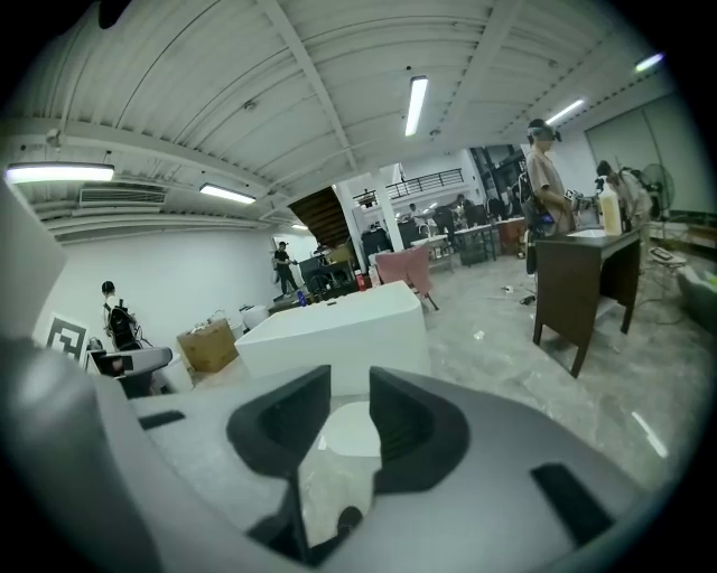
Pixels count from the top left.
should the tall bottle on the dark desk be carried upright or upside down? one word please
upright
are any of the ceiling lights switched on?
yes, several are on
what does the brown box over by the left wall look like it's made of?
it looks like it's made of cardboard.
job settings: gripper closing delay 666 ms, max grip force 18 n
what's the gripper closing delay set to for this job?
the gripper closing delay is set to 666 ms.
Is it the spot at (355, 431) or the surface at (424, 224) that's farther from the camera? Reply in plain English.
The farther one is the surface at (424, 224).
